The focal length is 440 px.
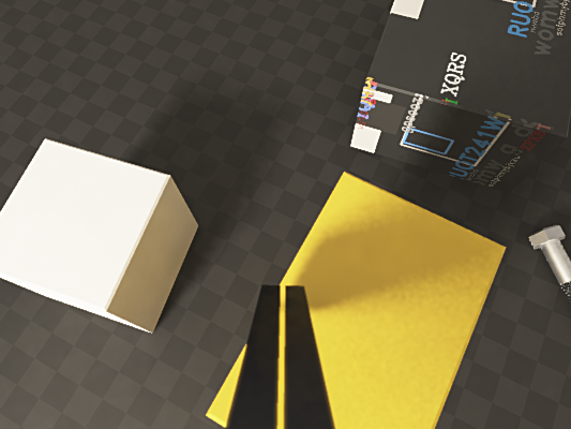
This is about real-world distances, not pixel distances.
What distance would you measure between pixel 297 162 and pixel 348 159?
0.03m

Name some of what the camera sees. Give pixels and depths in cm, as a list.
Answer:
- block [92, 234]: 14.7 cm
- box [384, 322]: 9.2 cm
- bolt [569, 280]: 18.0 cm

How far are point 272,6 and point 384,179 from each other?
0.12m

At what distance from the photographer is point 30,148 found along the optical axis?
0.22 metres

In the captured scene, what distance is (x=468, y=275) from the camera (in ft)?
0.31

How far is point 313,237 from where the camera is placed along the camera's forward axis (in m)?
0.10

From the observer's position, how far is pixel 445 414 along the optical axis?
0.17m

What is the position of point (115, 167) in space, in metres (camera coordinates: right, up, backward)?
(-0.061, 0.017, -0.157)

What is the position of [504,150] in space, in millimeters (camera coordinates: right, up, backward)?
(89, 26, -180)

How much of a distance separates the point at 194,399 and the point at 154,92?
0.499ft

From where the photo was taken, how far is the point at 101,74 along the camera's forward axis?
237mm

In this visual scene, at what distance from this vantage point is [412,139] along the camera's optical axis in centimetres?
19.5

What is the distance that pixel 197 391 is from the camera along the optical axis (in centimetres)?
17.5

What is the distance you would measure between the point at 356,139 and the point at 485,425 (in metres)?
0.13

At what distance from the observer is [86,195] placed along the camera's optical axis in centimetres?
15.3
